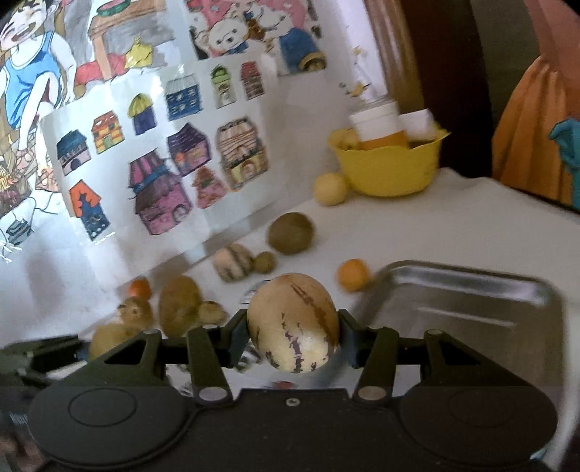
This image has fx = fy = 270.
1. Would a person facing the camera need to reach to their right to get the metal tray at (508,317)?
no
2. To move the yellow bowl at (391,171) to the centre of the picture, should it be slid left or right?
left
